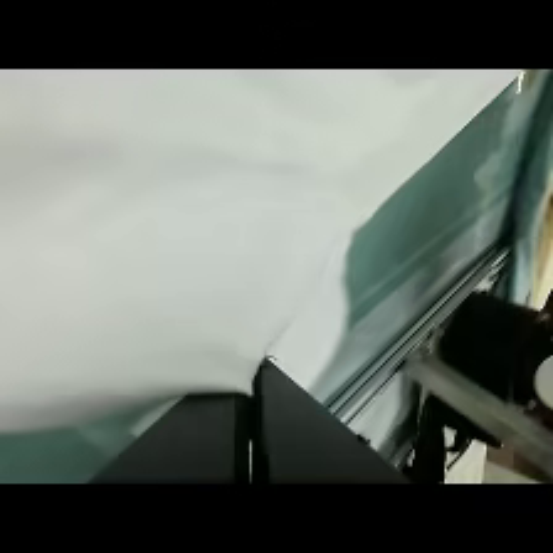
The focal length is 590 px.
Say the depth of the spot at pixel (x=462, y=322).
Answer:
~57.8 cm
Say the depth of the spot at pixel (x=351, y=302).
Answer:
~42.9 cm
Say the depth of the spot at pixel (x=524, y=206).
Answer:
~66.8 cm
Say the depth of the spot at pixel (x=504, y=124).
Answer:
~55.2 cm
